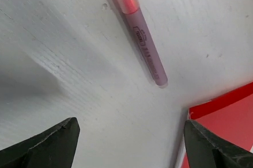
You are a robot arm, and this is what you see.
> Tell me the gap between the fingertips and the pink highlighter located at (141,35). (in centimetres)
The pink highlighter located at (141,35) lies roughly 5.9 centimetres from the fingertips.
